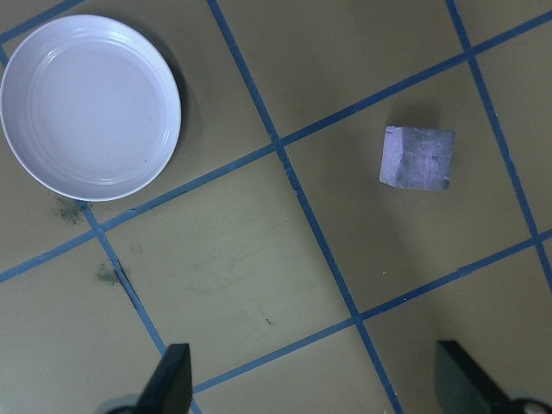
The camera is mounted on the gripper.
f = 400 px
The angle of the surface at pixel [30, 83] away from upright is 58 degrees.
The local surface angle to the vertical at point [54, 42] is 51 degrees.
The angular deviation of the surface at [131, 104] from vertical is 89 degrees.
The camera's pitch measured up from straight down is 10 degrees.
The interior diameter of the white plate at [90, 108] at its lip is 18.9 cm.
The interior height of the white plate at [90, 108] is 2.1 cm.
